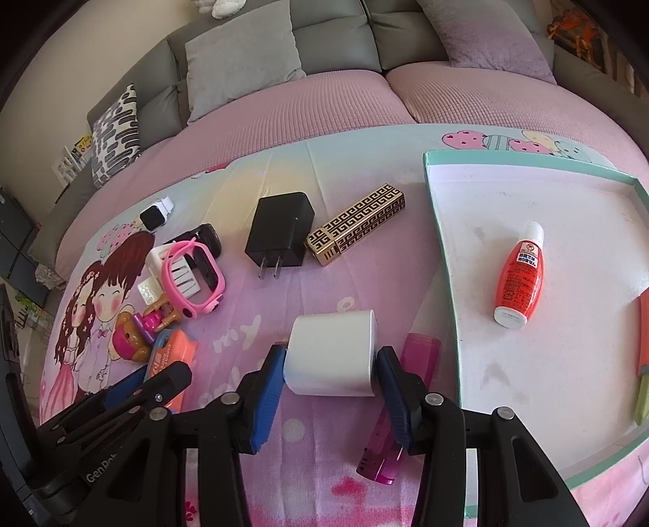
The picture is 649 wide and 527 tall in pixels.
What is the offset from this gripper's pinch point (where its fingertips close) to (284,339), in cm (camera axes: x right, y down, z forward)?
(-2.9, -0.3, 2.5)

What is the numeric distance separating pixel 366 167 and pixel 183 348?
220mm

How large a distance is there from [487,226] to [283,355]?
0.16 m

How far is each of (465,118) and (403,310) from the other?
355 mm

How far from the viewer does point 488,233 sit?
0.15 m

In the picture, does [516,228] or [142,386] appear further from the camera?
[516,228]

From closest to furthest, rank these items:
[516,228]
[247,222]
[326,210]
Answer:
1. [516,228]
2. [326,210]
3. [247,222]

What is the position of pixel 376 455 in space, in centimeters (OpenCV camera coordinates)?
(2.3, 8.2, 9.9)

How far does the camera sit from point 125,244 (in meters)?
0.28

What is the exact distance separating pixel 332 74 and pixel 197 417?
0.79m

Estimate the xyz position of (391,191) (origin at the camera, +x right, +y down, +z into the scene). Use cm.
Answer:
(4.7, -7.1, 17.3)

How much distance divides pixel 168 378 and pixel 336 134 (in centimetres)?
30.8

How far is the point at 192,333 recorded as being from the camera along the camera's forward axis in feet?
0.58

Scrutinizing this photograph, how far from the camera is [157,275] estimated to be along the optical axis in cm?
16.9

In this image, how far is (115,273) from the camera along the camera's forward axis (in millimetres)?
253

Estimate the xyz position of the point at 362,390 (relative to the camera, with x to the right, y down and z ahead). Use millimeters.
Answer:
(15, 46, 103)

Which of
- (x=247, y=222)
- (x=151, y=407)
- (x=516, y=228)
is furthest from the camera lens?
(x=247, y=222)

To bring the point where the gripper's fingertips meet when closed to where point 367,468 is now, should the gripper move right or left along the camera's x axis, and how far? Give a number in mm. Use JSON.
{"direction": "right", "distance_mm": 17}

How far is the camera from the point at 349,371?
10.0 centimetres

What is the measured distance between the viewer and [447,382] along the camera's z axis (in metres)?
0.12

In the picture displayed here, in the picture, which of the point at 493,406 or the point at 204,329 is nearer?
the point at 493,406

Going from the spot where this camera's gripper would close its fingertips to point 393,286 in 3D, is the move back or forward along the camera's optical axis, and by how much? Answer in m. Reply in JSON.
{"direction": "forward", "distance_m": 0.023}

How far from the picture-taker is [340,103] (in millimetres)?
349

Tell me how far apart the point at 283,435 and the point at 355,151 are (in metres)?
0.26

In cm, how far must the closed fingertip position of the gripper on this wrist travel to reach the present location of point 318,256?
6.8

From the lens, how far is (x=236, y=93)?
0.53m
